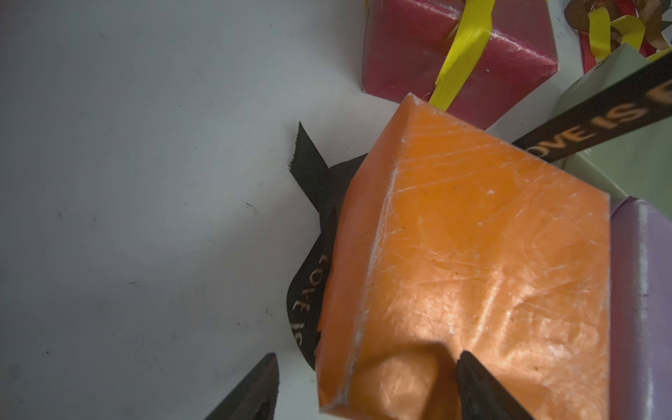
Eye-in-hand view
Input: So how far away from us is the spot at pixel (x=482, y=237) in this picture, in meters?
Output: The depth is 0.103 m.
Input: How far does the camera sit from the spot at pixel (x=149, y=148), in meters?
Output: 0.160 m.
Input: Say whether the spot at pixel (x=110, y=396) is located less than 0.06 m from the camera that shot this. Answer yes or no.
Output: No
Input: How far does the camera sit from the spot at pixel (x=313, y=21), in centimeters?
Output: 22.5 cm or so.
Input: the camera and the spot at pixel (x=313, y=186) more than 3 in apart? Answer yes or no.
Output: Yes
